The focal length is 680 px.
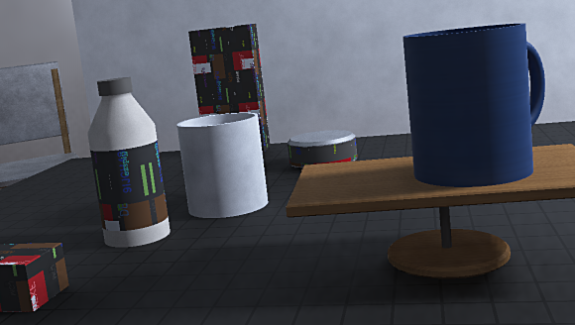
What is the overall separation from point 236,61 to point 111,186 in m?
0.403

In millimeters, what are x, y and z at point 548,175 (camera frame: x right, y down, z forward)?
(167, 8, 438)

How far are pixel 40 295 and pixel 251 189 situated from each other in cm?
24.1

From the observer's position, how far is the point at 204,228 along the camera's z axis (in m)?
0.626

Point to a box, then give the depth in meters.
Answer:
[229, 73], 0.950 meters

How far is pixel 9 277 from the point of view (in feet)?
1.533

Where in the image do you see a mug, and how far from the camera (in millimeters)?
(222, 164), 645 millimeters

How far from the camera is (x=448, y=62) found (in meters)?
0.418

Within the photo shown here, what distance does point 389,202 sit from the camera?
1.395ft

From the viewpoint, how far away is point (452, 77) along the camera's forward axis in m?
0.419

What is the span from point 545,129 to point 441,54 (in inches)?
21.59

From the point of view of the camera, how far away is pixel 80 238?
0.637 m

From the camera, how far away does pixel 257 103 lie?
3.121 feet

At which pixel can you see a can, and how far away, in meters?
[321,148], 0.803 meters

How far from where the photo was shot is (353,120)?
3.633 feet

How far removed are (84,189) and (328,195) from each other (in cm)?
49.3

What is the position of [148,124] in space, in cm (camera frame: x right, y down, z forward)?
(-12.3, -3.4, 59.3)
